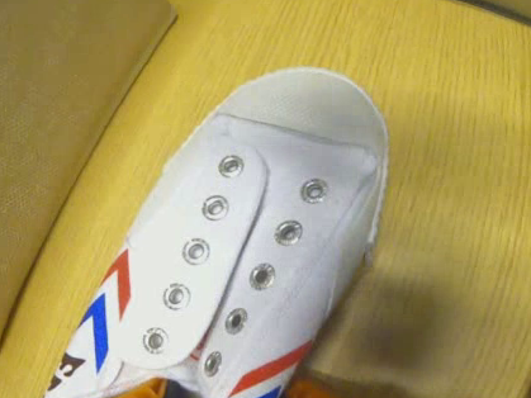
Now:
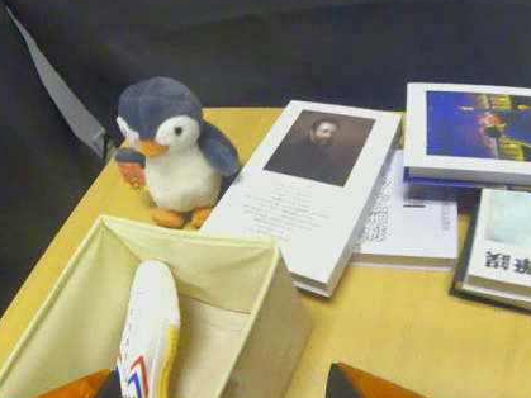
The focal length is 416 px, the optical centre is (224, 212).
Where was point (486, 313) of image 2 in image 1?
[470, 13]
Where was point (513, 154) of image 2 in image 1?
out of view
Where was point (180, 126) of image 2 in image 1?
out of view
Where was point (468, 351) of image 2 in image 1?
[445, 58]
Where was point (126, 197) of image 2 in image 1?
out of view
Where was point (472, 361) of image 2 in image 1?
[455, 74]
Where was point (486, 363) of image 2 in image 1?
[482, 81]
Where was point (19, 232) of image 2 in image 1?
out of view
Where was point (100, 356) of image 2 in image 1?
out of view
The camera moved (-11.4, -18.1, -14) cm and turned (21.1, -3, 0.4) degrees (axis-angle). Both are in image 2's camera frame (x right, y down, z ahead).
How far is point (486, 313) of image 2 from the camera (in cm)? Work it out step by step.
Match in image 1: (470, 13)
Lens distortion: too large to triangulate
Depth by eye ≈ 36.0 cm
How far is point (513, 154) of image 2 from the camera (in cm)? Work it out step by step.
Match in image 1: out of view, so can't triangulate
Depth by eye ≈ 36.4 cm
